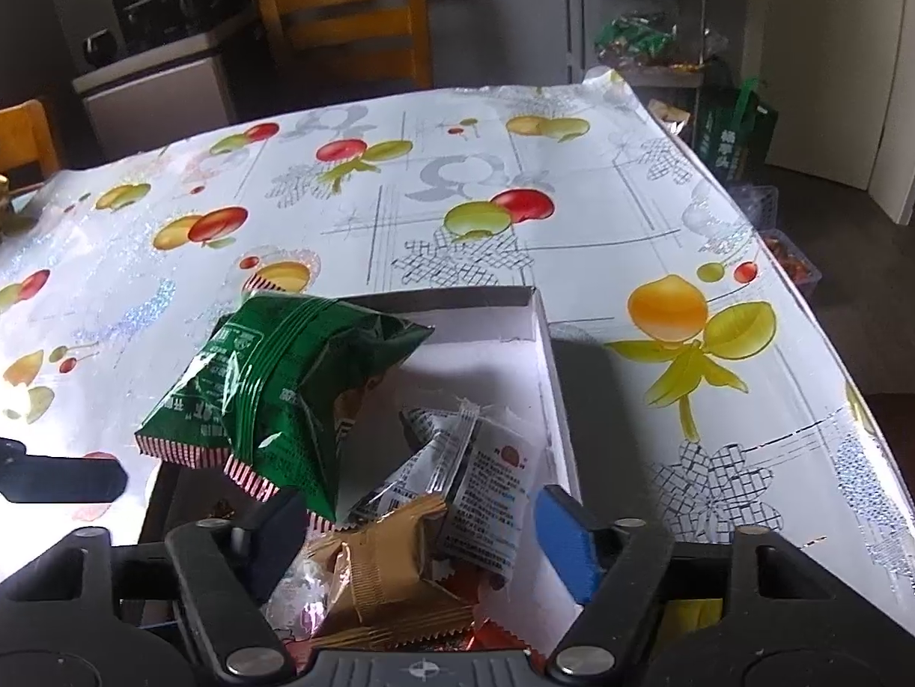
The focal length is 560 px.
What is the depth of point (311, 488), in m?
0.222
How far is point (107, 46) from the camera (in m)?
1.073
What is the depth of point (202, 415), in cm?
23.8
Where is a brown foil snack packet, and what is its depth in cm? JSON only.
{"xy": [383, 601], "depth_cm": 18.5}
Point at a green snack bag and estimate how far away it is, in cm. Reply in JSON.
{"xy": [267, 401], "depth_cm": 22.8}
